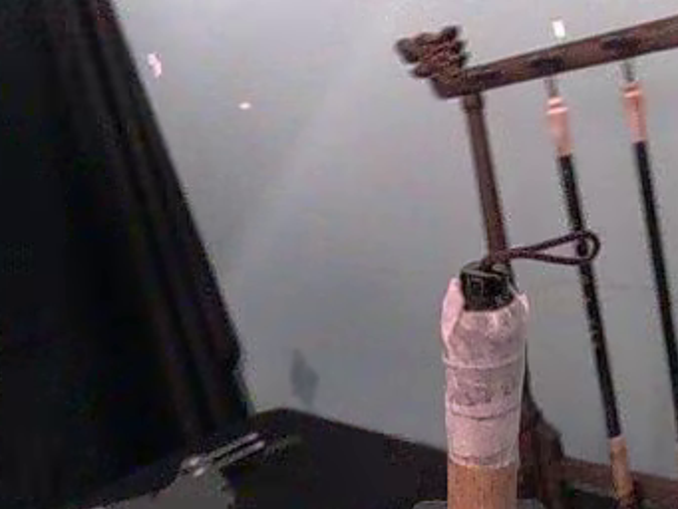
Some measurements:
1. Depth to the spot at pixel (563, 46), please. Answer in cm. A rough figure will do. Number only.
38
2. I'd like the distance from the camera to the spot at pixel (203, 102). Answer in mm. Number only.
948
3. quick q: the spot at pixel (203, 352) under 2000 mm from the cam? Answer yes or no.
yes
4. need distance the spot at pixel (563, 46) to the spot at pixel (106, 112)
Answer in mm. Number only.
779
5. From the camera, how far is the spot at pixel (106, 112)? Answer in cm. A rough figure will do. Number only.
104
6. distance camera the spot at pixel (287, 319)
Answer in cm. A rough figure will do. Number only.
95
